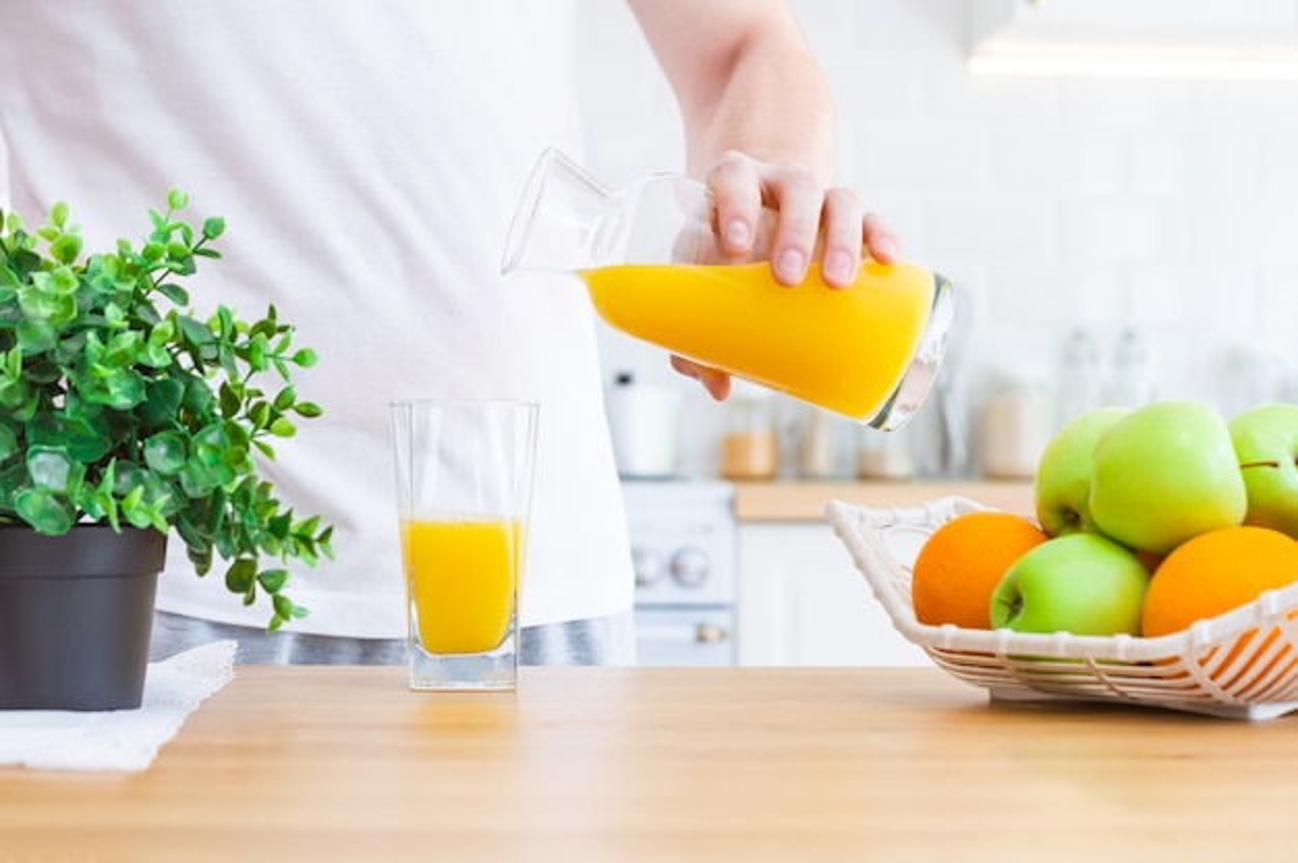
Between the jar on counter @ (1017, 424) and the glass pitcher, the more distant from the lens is the jar on counter.
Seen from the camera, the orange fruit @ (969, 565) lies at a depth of 5.1 ft.
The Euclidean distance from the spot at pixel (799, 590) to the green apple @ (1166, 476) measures 5.1 ft.
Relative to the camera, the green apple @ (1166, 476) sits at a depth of 4.9 ft.
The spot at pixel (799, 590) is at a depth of 10.1 ft.
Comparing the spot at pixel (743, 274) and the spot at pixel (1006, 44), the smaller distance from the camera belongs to the spot at pixel (743, 274).
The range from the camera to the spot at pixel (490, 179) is 6.4 ft.
